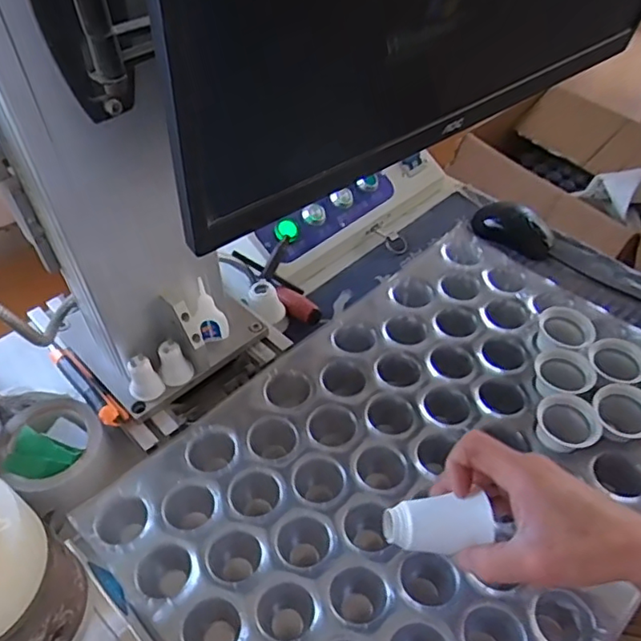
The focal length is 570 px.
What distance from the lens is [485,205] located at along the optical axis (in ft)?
2.771

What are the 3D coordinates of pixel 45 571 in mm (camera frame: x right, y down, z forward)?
(-130, 118, 254)

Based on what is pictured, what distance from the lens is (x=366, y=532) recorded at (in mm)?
479

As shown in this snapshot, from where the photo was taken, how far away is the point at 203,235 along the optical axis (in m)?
0.401

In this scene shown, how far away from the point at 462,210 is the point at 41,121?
60.0cm

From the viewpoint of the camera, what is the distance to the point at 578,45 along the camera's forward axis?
1.928 ft

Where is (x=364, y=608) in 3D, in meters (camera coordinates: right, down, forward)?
(0.036, 0.233, 0.445)

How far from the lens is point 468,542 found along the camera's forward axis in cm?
37.1

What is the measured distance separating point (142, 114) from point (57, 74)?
63mm

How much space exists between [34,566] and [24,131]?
0.273m

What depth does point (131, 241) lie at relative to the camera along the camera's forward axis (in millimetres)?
478

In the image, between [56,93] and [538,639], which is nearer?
[56,93]

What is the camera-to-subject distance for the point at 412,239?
2.650 feet

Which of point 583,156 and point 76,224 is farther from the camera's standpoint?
point 583,156

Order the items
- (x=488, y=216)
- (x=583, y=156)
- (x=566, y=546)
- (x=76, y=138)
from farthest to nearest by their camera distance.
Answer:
(x=583, y=156)
(x=488, y=216)
(x=76, y=138)
(x=566, y=546)

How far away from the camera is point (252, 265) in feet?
2.318

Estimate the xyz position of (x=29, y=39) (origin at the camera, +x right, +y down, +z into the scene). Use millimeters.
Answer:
(-174, -166, 350)

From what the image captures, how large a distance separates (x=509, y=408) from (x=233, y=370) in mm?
284

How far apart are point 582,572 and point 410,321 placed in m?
0.339

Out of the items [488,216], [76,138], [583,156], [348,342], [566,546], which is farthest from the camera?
[583,156]

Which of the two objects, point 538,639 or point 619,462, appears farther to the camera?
point 619,462

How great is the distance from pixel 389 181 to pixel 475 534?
0.562 meters

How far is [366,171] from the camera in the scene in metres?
0.477
